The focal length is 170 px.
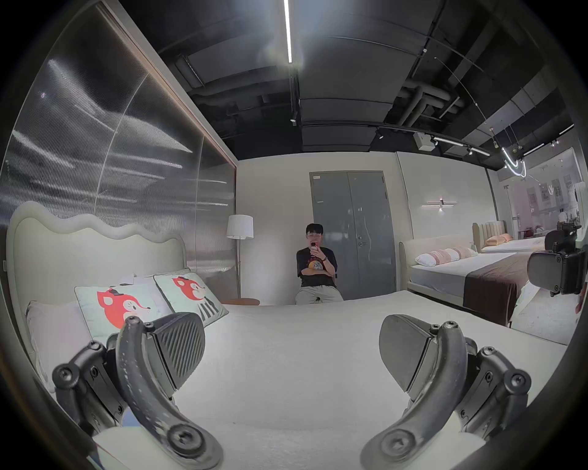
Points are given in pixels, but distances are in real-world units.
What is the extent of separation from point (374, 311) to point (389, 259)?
218.5 centimetres

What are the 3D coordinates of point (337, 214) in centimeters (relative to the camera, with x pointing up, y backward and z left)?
(33.7, -291.6, -72.6)

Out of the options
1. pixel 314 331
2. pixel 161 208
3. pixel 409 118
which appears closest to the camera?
pixel 314 331

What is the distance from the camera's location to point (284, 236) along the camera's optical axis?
9.544 feet

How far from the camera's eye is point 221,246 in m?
2.357

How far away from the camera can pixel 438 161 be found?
2.883 m

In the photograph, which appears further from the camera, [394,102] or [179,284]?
[394,102]

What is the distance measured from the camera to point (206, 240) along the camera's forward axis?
198.0 cm

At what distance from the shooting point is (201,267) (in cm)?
177.0

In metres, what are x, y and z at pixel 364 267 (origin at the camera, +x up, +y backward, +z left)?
(-0.573, -2.804, -1.195)

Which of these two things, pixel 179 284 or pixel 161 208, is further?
pixel 161 208

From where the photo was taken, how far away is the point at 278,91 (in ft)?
7.265

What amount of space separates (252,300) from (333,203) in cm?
202.7

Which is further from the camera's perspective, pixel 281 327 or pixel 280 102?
pixel 280 102

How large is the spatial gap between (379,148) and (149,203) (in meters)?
3.815

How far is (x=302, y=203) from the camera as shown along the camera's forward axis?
116.54 inches

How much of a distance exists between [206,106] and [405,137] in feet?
13.772

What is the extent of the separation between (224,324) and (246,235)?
4.738 feet

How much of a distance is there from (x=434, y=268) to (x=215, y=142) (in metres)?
3.719

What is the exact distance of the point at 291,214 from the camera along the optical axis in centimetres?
294.8

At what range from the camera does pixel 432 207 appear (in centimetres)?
279.5

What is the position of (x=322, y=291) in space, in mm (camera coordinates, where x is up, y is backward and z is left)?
(-542, -1576, -267)

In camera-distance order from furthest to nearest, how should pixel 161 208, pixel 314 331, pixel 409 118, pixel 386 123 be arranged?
pixel 409 118, pixel 386 123, pixel 161 208, pixel 314 331
